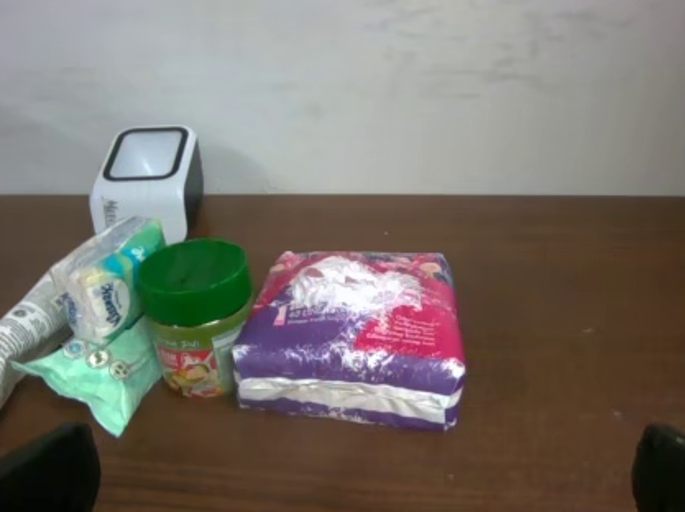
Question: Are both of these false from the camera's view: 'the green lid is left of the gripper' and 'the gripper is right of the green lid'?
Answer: No.

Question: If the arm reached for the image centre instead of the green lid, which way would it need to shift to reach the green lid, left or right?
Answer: Left.

